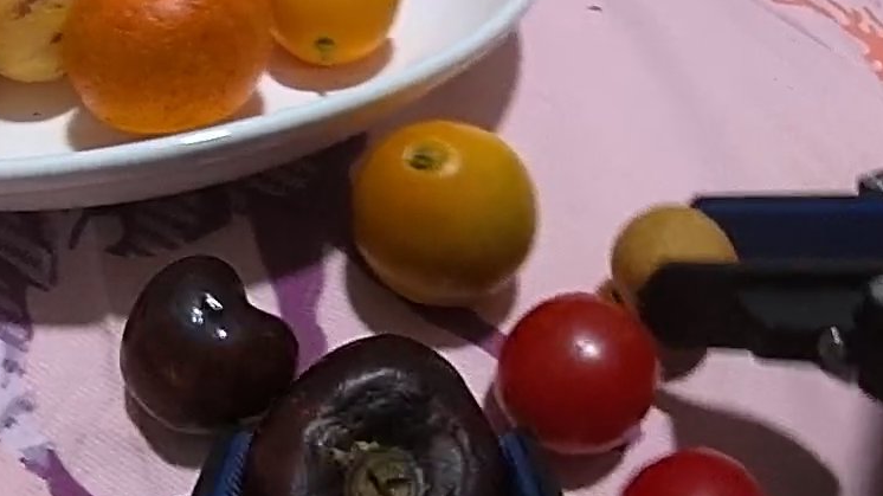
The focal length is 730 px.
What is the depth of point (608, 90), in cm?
21.0
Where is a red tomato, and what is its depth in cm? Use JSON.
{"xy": [578, 373], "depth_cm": 12.0}
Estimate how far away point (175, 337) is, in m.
0.120
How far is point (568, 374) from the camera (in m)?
0.121
